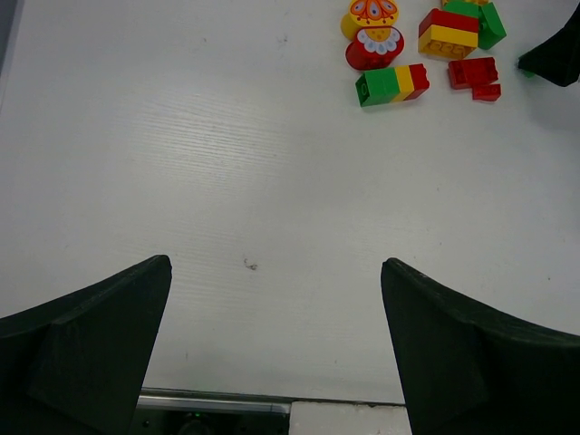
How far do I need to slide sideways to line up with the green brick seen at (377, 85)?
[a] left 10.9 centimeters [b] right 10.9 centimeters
b
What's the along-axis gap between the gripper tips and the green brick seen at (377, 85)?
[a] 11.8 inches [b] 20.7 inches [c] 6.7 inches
a
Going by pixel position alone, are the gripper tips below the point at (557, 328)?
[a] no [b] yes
a
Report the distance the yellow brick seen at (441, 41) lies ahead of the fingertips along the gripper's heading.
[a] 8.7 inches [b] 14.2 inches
b
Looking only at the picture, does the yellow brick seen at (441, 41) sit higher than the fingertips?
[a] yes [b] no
a
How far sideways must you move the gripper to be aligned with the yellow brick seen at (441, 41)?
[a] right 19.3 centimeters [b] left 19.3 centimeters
a
